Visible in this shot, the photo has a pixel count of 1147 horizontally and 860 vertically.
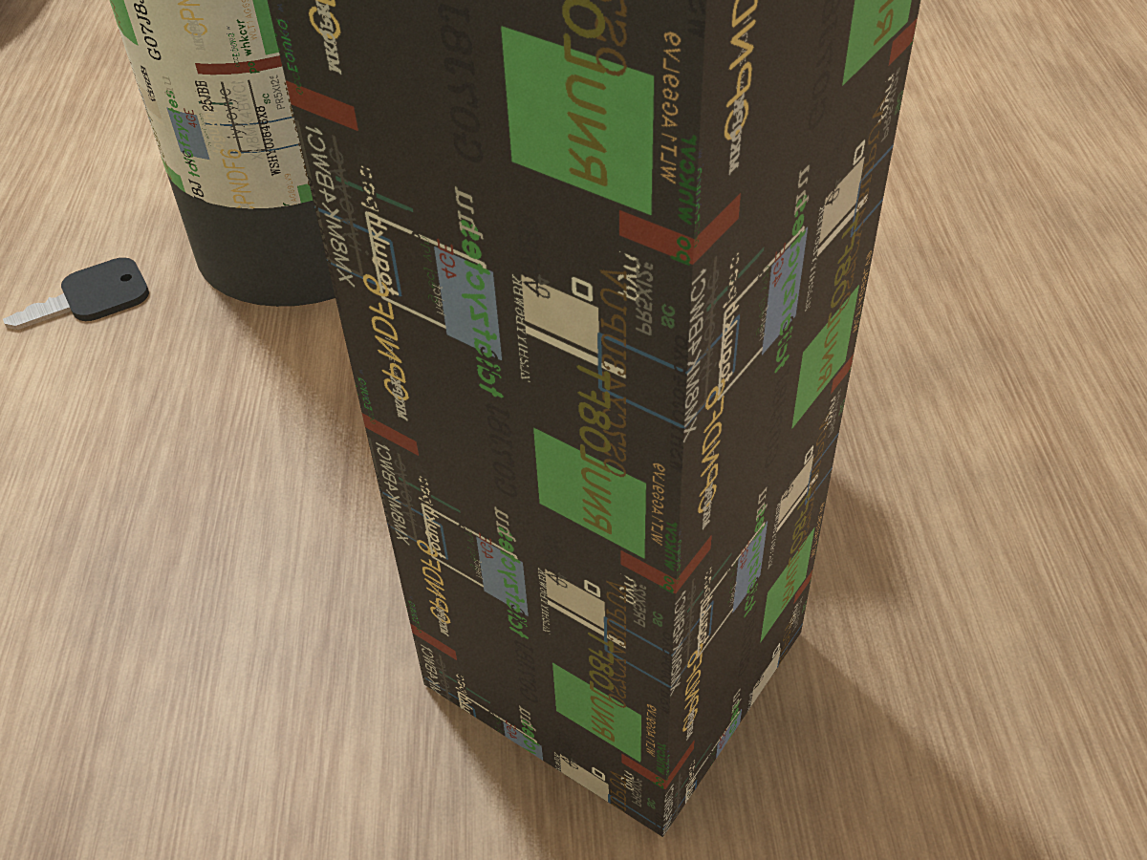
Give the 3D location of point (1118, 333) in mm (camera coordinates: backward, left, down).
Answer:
(-378, -173, -31)

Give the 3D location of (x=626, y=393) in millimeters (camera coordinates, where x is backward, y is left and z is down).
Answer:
(-174, -8, -5)

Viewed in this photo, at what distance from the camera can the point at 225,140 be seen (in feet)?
1.160

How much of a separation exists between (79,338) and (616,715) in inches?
9.59

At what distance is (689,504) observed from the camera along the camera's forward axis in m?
0.187

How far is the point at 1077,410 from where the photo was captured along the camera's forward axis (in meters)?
0.355

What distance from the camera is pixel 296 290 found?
1.296ft

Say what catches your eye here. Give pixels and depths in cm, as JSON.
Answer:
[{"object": "key", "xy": [89, 294], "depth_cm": 40.3}]

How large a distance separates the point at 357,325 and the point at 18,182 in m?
0.313

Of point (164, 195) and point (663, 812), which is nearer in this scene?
point (663, 812)

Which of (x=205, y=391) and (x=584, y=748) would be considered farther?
(x=205, y=391)

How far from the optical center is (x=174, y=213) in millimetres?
438

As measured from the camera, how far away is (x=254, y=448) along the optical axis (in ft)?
1.165

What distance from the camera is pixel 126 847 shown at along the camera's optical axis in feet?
0.888

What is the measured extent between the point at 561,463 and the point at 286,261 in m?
0.219

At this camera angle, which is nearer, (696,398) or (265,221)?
(696,398)

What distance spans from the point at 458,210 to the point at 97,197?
1.067 feet

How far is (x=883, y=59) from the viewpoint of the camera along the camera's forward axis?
0.177 m
